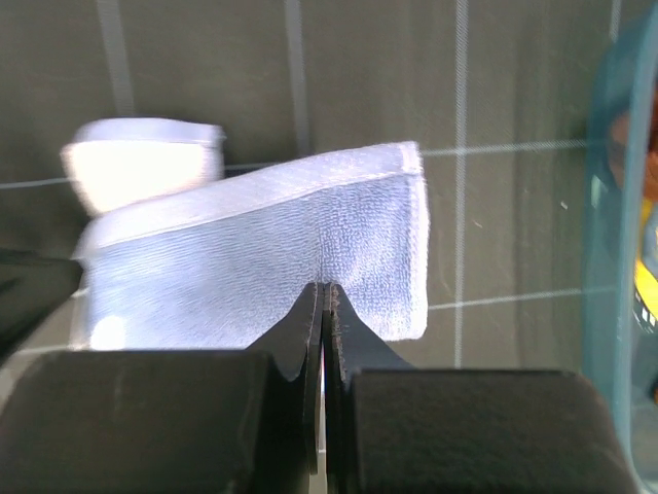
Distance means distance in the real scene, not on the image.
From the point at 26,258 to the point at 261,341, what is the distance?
0.162 meters

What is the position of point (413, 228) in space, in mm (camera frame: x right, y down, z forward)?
(35, -7, 168)

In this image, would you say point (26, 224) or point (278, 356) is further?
point (26, 224)

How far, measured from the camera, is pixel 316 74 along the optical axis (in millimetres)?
245

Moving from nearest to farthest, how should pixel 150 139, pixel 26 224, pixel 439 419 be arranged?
pixel 439 419 → pixel 150 139 → pixel 26 224

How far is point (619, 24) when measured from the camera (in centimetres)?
25.9

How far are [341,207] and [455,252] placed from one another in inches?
5.73

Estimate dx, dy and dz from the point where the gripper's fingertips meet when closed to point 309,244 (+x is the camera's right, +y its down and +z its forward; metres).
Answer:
(-0.006, -0.019, 0.016)

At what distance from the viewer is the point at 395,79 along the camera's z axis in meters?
0.251

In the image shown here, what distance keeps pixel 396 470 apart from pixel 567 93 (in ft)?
1.003

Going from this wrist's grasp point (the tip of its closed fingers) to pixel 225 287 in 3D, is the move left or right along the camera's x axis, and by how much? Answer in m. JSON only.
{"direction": "left", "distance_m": 0.042}

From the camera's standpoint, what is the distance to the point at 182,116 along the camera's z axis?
0.242m

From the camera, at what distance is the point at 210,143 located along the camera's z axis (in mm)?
218

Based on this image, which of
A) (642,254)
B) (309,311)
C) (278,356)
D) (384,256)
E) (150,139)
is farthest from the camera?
(642,254)

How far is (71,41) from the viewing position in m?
0.226

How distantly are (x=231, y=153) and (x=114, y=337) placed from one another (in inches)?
5.01

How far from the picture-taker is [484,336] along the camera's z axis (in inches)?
11.81

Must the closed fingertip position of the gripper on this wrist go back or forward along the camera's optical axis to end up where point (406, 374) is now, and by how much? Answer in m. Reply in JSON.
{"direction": "back", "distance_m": 0.116}

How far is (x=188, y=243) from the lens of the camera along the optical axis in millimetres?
175

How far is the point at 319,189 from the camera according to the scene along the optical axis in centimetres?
16.6

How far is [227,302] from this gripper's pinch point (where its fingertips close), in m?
0.048

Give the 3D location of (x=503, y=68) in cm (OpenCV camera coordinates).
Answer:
(11.1, -11.5, 25.7)

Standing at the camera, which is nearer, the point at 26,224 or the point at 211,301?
the point at 211,301

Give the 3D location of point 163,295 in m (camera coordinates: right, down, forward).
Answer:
(-0.073, 0.022, 0.177)

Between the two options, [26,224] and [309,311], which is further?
[26,224]

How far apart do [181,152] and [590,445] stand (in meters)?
0.213

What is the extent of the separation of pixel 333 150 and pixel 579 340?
0.240 metres
